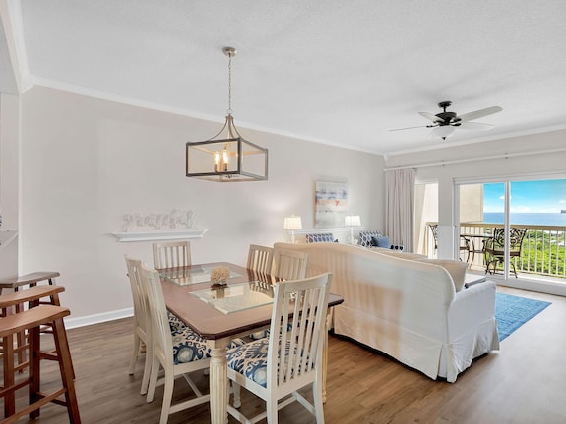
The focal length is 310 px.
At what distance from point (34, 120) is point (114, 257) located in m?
1.65

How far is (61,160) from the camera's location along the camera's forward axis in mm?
3367

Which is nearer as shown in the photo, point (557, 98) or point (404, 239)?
point (557, 98)

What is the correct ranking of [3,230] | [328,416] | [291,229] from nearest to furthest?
[328,416] < [3,230] < [291,229]

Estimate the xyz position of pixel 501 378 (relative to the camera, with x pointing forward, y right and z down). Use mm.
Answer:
(2397, 1731, 1321)

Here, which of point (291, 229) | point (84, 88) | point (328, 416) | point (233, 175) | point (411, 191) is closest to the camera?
point (328, 416)

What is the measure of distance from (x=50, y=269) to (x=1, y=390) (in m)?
1.85

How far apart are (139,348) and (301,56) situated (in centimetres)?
286

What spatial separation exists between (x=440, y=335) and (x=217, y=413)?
5.73ft

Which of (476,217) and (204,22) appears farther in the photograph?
(476,217)

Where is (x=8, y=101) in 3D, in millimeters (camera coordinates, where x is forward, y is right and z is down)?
(3024, -2627, -1058)

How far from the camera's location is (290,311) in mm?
1709

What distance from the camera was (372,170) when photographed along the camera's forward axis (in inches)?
271

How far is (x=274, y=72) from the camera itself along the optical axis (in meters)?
3.05

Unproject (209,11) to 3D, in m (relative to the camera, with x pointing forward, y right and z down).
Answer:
(2.11, -0.50, -1.37)

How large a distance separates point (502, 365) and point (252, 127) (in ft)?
13.8

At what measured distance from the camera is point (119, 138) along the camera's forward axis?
3.70 metres

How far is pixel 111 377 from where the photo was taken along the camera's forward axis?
243 centimetres

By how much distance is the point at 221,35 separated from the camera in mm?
2397

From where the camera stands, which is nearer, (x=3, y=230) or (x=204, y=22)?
(x=204, y=22)

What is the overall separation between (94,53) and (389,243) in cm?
573

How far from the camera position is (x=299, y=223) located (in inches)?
196

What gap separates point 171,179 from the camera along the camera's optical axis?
160 inches
